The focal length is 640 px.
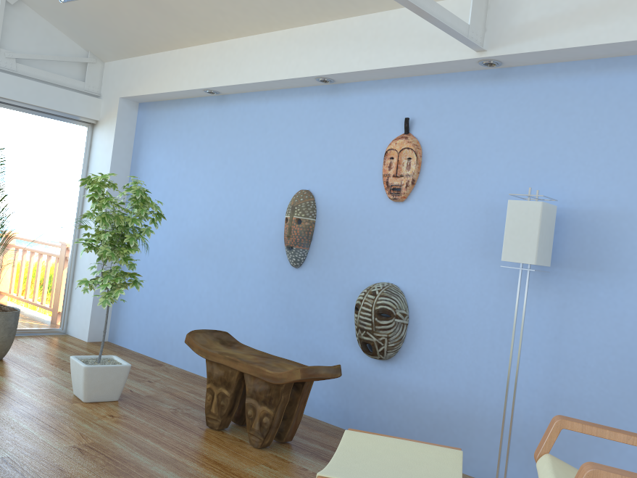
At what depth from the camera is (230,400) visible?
11.9 ft

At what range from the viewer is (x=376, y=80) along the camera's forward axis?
160 inches

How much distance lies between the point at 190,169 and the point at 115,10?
136cm

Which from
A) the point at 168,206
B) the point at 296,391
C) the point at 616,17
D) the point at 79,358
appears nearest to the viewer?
the point at 616,17

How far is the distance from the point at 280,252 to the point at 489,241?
1.60 metres

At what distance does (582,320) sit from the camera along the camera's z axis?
10.1ft

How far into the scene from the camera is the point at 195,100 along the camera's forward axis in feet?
17.5

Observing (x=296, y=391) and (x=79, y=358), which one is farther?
(x=79, y=358)

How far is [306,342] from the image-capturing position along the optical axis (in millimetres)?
4280

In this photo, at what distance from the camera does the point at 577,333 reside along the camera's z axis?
3102 mm

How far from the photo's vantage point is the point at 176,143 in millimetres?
5470

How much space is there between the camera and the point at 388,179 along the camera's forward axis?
153 inches

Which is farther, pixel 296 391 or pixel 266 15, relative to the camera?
pixel 266 15

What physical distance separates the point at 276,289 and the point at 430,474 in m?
2.45

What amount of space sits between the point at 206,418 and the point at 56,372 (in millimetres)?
1462

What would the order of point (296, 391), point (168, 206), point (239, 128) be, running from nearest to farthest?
point (296, 391), point (239, 128), point (168, 206)

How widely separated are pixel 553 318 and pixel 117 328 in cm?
399

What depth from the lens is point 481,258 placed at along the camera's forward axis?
11.4 feet

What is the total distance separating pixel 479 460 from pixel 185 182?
126 inches

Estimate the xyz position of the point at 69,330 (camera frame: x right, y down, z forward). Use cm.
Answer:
(-229, 84, 599)

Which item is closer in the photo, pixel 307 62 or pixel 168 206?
pixel 307 62

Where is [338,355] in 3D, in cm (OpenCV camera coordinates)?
(13, 74, 409)

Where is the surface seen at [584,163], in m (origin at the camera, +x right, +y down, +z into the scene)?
(1.31, -0.37, 3.14)
